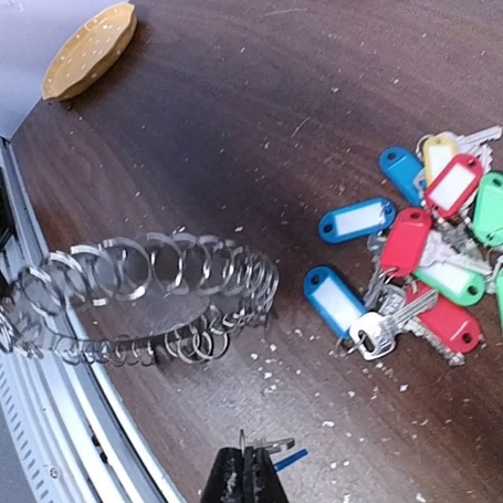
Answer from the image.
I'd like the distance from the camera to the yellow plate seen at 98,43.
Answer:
48.1 centimetres
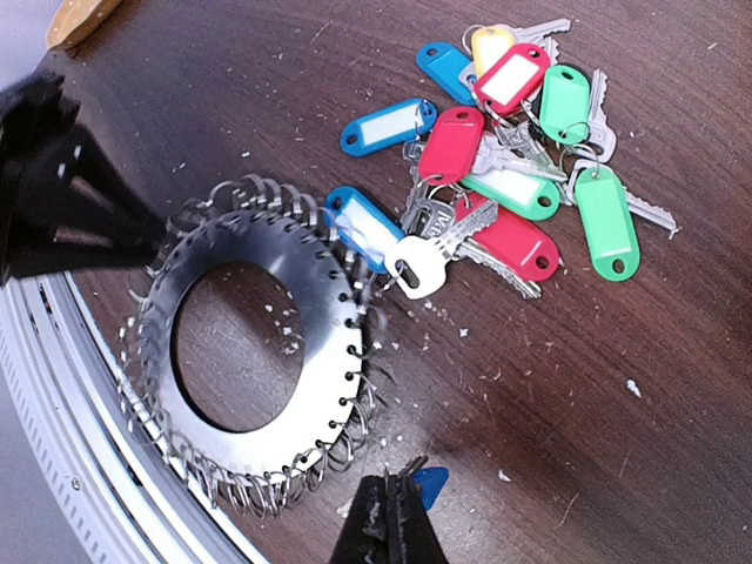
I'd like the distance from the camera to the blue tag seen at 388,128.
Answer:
18.0 centimetres
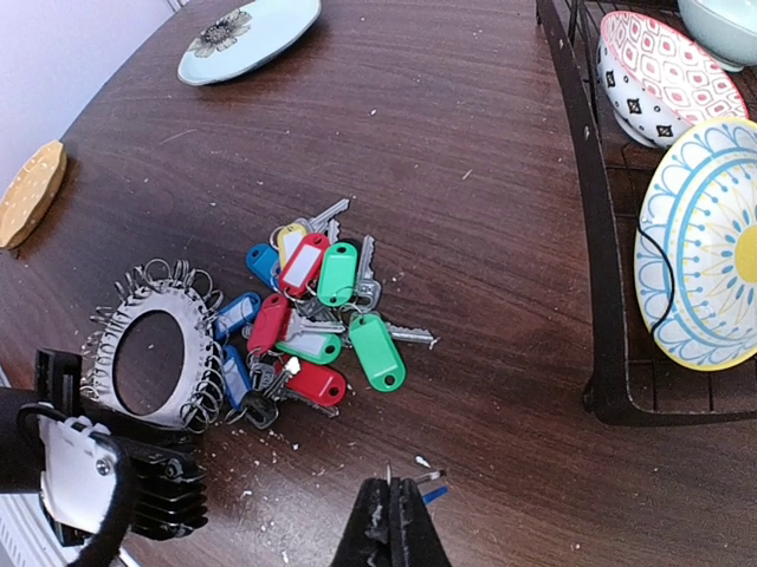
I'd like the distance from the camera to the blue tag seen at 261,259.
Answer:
28.2 centimetres
